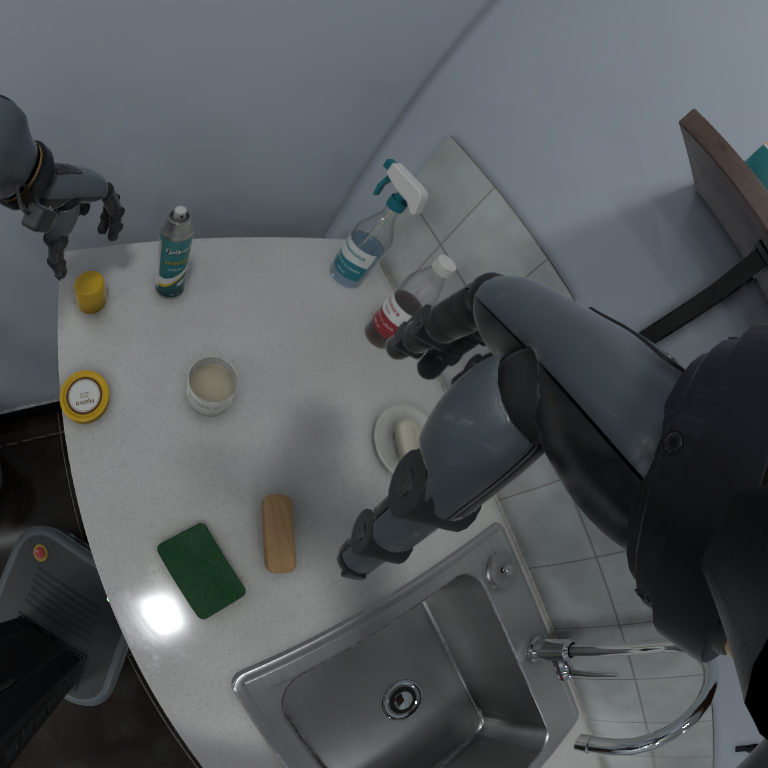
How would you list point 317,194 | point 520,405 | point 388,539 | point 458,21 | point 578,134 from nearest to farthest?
point 520,405 → point 388,539 → point 578,134 → point 458,21 → point 317,194

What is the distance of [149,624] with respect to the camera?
0.948 feet

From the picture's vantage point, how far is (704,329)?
0.331 meters

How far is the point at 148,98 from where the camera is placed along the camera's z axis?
14.54 inches

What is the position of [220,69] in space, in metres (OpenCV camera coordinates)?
(-0.255, -0.491, 0.388)

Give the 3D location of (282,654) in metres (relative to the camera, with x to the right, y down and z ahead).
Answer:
(-0.121, 0.321, 0.346)

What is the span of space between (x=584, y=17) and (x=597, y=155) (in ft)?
0.840

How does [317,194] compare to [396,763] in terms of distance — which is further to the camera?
[317,194]

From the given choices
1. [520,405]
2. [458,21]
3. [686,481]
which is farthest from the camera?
[458,21]

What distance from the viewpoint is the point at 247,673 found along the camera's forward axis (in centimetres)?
31.3

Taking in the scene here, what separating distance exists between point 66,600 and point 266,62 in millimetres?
1286

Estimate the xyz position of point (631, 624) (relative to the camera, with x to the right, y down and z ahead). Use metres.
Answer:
(0.416, 0.404, 0.429)

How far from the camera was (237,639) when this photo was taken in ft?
1.090

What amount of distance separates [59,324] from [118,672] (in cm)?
93.1

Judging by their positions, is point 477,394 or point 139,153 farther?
point 139,153

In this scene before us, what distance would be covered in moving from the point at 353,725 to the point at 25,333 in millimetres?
1144

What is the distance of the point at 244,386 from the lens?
48.5 cm

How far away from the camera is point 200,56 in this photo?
350 millimetres

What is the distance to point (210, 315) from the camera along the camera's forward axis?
50.2 centimetres

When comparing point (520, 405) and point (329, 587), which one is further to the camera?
point (329, 587)

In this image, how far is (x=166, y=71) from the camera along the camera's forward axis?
0.344 m

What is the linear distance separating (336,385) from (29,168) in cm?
49.1

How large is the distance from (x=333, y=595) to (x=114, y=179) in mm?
764
